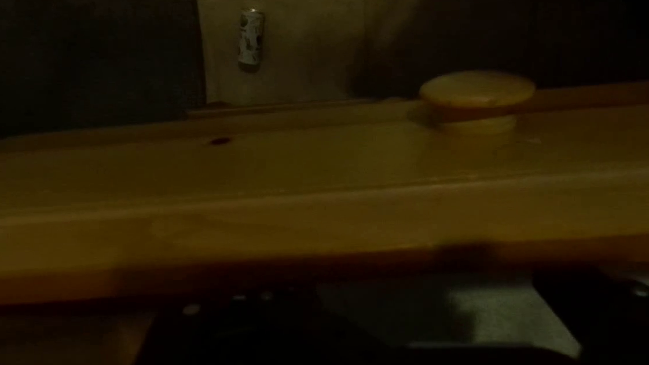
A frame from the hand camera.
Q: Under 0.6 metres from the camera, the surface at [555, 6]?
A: no
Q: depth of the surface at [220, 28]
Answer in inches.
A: Somewhere near 31.5 inches.
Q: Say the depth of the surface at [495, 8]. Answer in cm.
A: Depth: 75.6 centimetres.
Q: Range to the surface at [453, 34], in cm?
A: The surface at [453, 34] sits about 77.7 centimetres away.
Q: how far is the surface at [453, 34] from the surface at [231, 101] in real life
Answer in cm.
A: Around 43.9 centimetres.
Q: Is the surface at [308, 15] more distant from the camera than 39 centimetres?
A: yes
